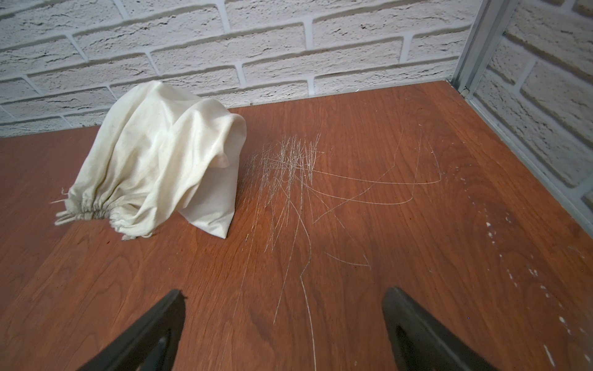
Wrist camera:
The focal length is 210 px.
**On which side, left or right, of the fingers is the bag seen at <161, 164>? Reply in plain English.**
The lateral correction needed for the bag seen at <161, 164> is to the left.

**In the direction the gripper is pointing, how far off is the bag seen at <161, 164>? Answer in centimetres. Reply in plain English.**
The gripper's remaining advance to be level with the bag seen at <161, 164> is 10.8 centimetres.

